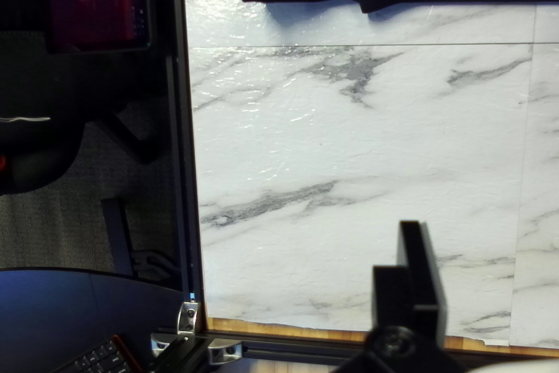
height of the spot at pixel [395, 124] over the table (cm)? 0.0 centimeters
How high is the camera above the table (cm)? 50.6 centimeters
